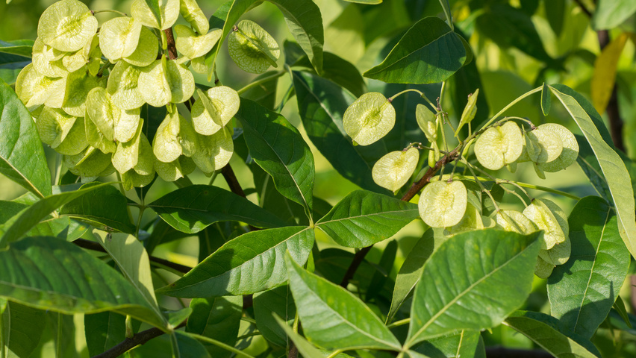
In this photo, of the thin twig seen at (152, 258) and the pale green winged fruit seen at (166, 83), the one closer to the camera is the pale green winged fruit.
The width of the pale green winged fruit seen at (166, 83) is 2 centimetres.
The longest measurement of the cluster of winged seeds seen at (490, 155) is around 9 centimetres.
